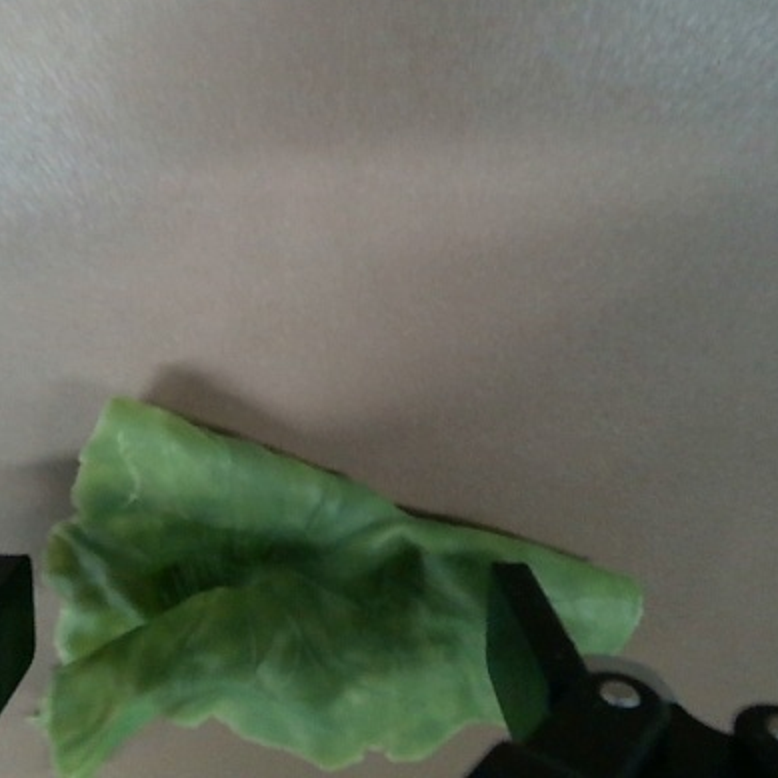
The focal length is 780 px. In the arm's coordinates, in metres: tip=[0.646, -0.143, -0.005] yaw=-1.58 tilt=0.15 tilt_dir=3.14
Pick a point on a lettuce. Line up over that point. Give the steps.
Lettuce: pixel (305, 619)
Spot straight below the gripper: (261, 599)
Error right in the image ≈ 0.010 m
Error up in the image ≈ 0.007 m, after correcting for the viewing angle (in raw pixels, the point is below the landing spot)
Image right, in the arm's axes = (cos(yaw), sin(yaw)) = (cos(-1.58), sin(-1.58)) = (-0.009, -1.000)
Image up, in the arm's axes = (-sin(yaw), cos(yaw)) = (1.000, -0.009)
Move = error right × image right + error up × image up = 0.010 × (-0.009, -1.000) + 0.007 × (1.000, -0.009) = (0.007, -0.010) m
Goal = tip + move = (0.646, -0.143) + (0.007, -0.010) = (0.653, -0.153) m
Length of the move = √(0.007² + (-0.010)²) = 0.012 m
Lined up to begin with (within 0.02 m)? 0.012 < 0.02, so yes
